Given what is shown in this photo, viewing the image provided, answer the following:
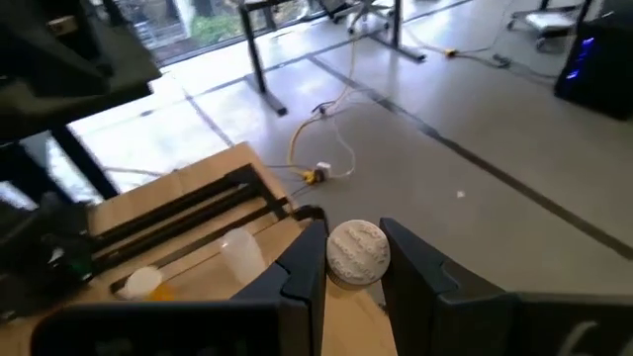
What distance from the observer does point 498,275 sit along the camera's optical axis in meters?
1.356

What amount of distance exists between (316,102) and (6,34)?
2395 mm

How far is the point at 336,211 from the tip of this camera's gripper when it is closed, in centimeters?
160.3

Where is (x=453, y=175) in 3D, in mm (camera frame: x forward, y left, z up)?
(1810, -739, 14)

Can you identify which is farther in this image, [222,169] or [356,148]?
[356,148]

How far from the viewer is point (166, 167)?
2.100 meters

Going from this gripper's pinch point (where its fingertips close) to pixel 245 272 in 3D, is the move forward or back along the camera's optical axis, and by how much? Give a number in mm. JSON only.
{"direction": "forward", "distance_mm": 208}

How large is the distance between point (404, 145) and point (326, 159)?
500mm

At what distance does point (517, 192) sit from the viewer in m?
1.676

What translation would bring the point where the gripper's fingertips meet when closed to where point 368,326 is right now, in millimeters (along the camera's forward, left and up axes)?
(185, -31, -119)

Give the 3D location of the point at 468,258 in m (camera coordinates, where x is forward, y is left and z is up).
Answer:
(1.427, -0.650, -0.361)

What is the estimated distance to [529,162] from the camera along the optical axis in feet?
5.974

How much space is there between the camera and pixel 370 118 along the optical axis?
7.520 ft

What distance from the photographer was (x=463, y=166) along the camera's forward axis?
6.063 ft

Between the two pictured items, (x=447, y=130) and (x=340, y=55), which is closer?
(x=447, y=130)

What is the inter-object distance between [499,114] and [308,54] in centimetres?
183.6

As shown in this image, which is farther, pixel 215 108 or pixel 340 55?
pixel 340 55

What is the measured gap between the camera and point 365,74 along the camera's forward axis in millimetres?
2752

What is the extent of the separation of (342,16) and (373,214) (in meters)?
2.840

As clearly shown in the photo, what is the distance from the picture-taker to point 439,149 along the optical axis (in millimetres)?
1975

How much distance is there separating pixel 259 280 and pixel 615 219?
200.4 centimetres

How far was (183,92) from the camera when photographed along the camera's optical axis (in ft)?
9.206

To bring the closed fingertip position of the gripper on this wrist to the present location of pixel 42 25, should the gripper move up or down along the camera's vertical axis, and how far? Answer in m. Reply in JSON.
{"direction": "up", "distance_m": 0.119}

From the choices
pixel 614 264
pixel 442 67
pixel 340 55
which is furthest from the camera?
pixel 340 55

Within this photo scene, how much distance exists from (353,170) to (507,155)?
2.992 ft

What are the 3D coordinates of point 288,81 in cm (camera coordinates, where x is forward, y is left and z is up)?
(278.3, 30.0, 83.7)

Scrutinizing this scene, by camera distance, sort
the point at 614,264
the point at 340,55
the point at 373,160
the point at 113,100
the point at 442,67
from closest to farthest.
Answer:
the point at 113,100, the point at 614,264, the point at 373,160, the point at 442,67, the point at 340,55
